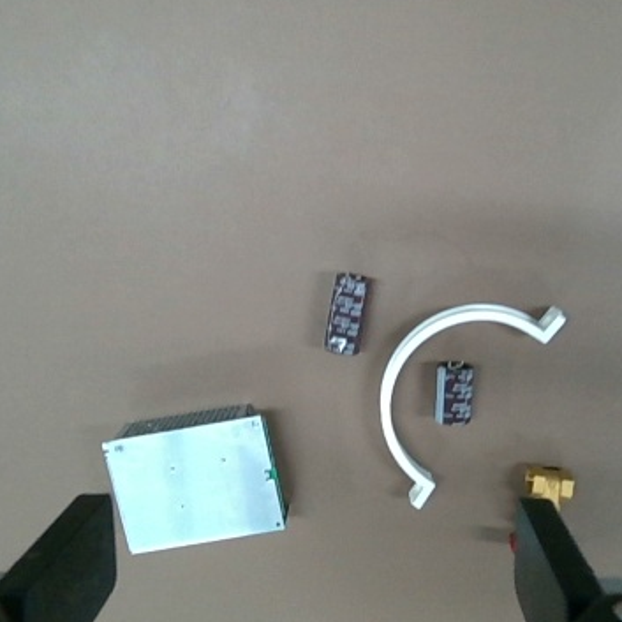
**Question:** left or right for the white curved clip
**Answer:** Going by the photo, right.

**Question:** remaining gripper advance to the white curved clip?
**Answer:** Roughly 37.7 centimetres ahead of the tips.

